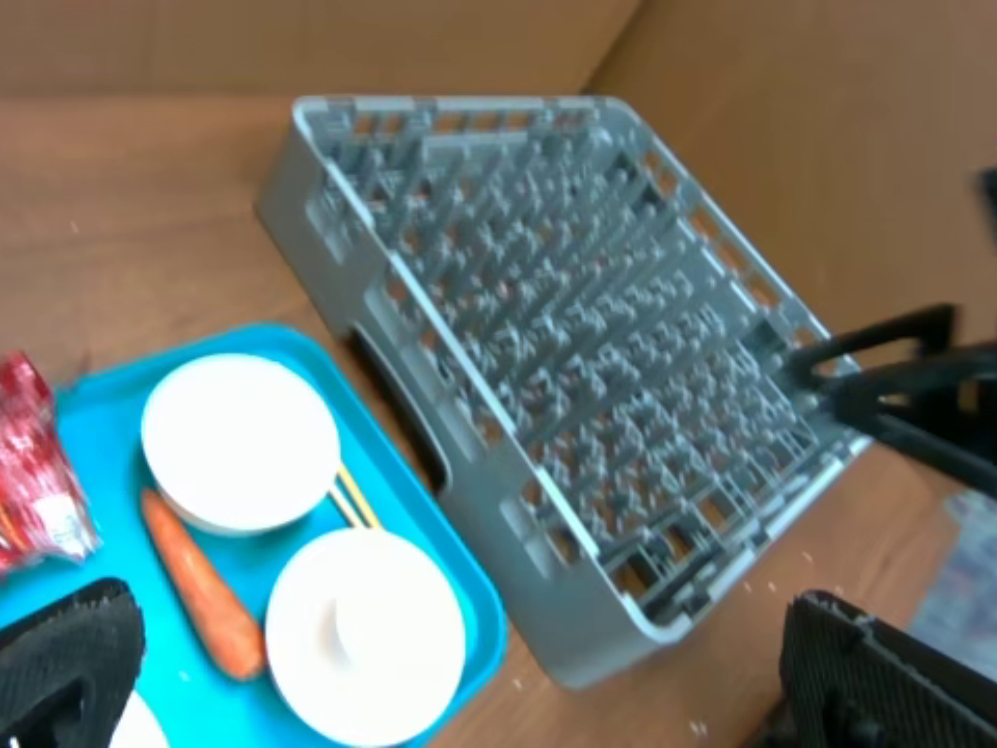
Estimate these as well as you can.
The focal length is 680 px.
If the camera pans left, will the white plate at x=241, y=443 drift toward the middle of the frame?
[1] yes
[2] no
[1]

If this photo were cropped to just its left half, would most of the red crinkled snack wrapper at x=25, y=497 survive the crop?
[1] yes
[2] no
[1]

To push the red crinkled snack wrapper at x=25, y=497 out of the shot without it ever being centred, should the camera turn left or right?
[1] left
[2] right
[2]

